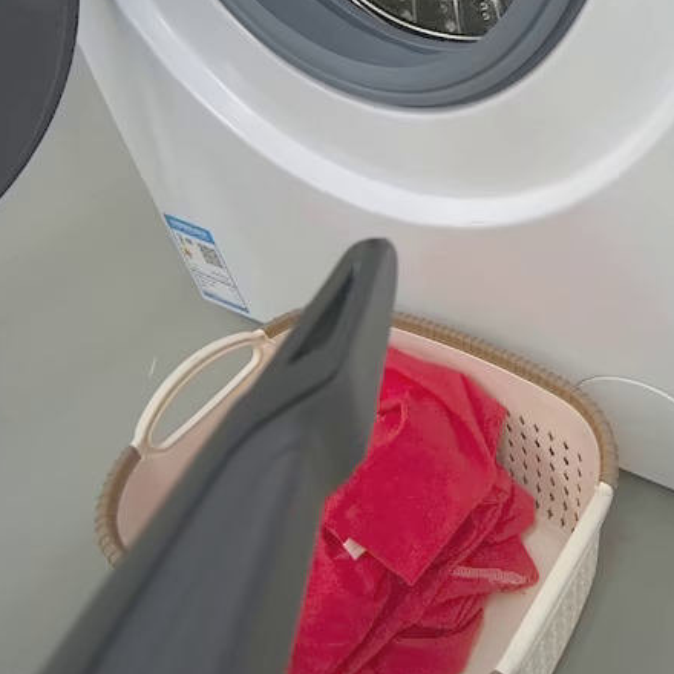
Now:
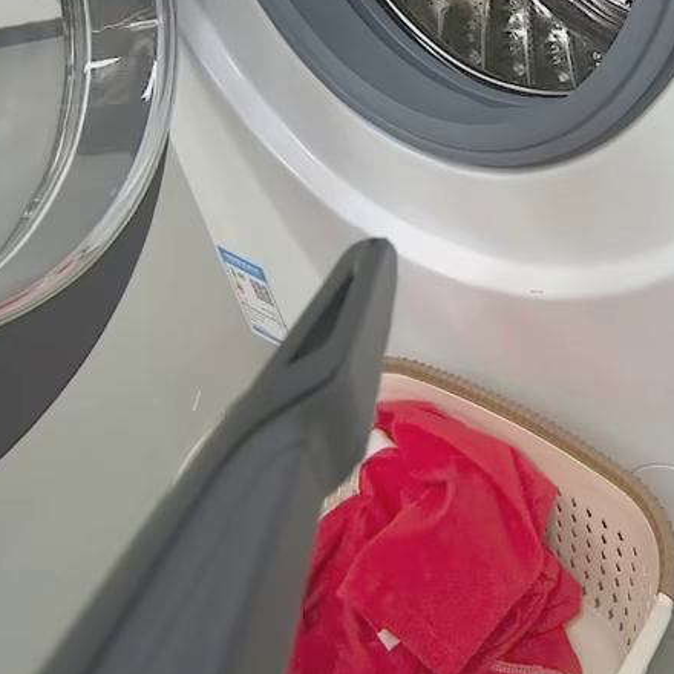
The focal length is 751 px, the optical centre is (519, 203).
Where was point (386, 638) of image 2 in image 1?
[352, 547]
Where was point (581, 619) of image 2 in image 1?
[535, 529]
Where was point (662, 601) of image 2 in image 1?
[601, 488]
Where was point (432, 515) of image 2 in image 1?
[387, 435]
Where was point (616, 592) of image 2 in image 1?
[566, 500]
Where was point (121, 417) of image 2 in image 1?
[78, 390]
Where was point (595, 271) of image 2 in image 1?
[526, 199]
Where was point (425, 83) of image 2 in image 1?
[356, 35]
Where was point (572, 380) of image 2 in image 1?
[512, 306]
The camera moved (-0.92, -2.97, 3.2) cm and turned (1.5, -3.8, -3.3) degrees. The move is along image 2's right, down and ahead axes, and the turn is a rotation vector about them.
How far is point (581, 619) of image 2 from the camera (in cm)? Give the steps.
Same point in image 1: (535, 529)
Lens distortion: small
With the camera's turn undone = (535, 529) rotated by (-1.5, 3.8, 3.3) degrees = (566, 555)
Parallax in y = 555 - 619 = -64 px
Pixels from centre = 555 - 203 = 352 px
Depth = (focal length · move down - pixels from centre · move ahead) / parallax = (751 · (-2.97) - 352 · 3.2) / (-64) = (-2230.47 - 1126.4) / (-64) = -3356.87 / (-64) = 52.5 cm
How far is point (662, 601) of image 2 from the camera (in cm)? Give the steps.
Same point in image 1: (601, 488)
Lens distortion: small
With the camera's turn undone = (601, 488) rotated by (-1.5, 3.8, 3.3) degrees = (635, 519)
Parallax in y = 519 - 601 = -82 px
Pixels from centre = 519 - 203 = 316 px
Depth = (focal length · move down - pixels from centre · move ahead) / parallax = (751 · (-2.97) - 316 · 3.2) / (-82) = (-2230.47 - 1011.2) / (-82) = -3241.67 / (-82) = 39.5 cm
